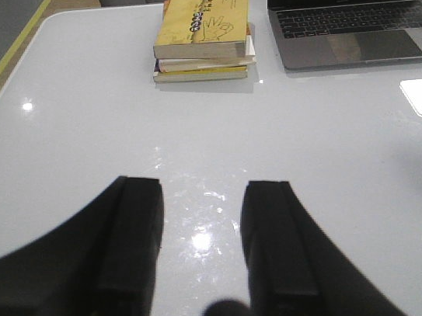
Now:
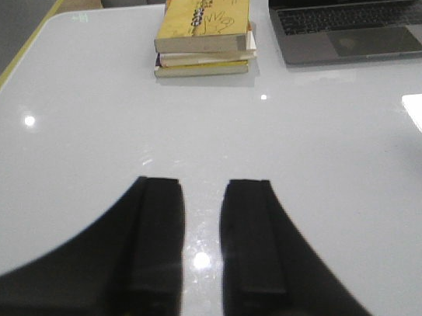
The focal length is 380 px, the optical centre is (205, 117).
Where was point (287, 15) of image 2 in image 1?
[286, 16]
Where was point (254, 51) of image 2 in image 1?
[253, 57]
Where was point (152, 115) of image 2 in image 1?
[152, 122]
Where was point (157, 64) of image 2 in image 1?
[156, 70]
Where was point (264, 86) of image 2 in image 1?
[263, 92]
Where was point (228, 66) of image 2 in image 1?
[227, 71]
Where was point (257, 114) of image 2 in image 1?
[256, 122]
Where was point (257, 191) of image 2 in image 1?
on the gripper
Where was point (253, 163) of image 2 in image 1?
[252, 174]
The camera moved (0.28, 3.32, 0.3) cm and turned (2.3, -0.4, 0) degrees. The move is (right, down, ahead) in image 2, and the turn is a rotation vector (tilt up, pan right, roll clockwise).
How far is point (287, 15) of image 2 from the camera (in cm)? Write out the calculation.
In image 1: (286, 16)
Lens distortion: small
With the camera's turn undone = (286, 16) rotated by (-2.3, 0.4, 0) degrees = (288, 32)
Shift in y = 32 - 15 = 17 px
Pixels from centre = 32 - 117 = -85 px
Depth = (focal length * move down - pixels from centre * move ahead) / shift = (380 * 3.32 - (-85) * 0.3) / 17 = (1261.6 - (-25.5)) / 17 = 1287.1 / 17 = 75.7 cm
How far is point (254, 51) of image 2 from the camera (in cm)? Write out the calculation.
In image 1: (253, 57)
Lens distortion: small
With the camera's turn undone = (253, 57) rotated by (-2.3, 0.4, 0) degrees = (255, 72)
Shift in y = 72 - 51 = 21 px
Pixels from centre = 72 - 117 = -45 px
Depth = (focal length * move down - pixels from centre * move ahead) / shift = (380 * 3.32 - (-45) * 0.3) / 21 = (1261.6 - (-13.5)) / 21 = 1275.1 / 21 = 60.7 cm
